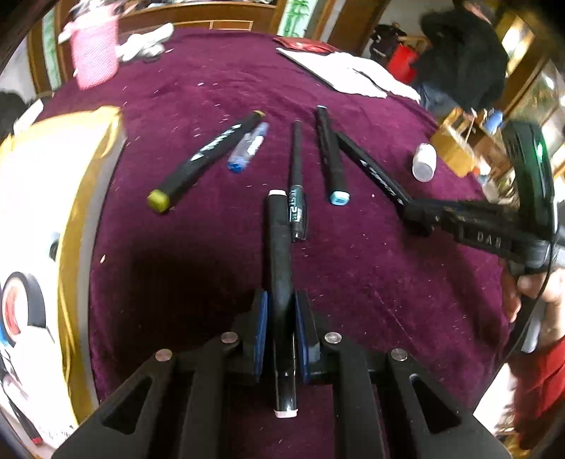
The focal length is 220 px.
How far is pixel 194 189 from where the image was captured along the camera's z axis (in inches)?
5.88

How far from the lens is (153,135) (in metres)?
0.163

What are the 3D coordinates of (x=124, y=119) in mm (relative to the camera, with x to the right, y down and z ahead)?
(-170, -129, 164)

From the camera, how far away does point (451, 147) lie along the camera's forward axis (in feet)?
0.926

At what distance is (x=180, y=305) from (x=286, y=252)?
71mm

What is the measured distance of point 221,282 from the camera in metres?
0.126

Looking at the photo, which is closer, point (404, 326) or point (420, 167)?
point (404, 326)

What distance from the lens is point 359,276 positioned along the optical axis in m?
0.152

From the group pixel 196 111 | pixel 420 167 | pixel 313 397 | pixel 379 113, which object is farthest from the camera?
pixel 379 113

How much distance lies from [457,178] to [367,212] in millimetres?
294

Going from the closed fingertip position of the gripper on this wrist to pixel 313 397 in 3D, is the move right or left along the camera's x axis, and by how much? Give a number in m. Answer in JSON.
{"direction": "right", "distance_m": 0.021}

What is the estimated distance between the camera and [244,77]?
0.248m

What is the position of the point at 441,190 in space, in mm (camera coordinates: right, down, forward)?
(238, -71, 251)

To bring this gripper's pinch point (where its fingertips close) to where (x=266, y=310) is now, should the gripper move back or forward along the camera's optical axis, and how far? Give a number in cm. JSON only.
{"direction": "back", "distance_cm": 2.4}

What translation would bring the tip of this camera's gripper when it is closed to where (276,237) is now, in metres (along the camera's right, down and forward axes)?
(-0.002, -0.035, 0.003)

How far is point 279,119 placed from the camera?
21.3 centimetres

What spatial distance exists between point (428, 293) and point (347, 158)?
158mm

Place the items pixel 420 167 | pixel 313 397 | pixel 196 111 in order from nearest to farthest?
pixel 313 397 → pixel 196 111 → pixel 420 167

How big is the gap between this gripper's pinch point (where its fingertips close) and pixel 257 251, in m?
0.032

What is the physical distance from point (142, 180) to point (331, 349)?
169 mm

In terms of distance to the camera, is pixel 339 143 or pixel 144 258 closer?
pixel 144 258

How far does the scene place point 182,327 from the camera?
0.108 m

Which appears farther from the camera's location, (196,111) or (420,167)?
(420,167)

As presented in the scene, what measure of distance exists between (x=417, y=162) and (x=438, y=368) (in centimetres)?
23.5

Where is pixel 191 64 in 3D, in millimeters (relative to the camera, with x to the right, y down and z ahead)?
(-144, -283, 246)

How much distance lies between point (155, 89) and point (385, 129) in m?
0.335

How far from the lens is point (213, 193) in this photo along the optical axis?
152 mm
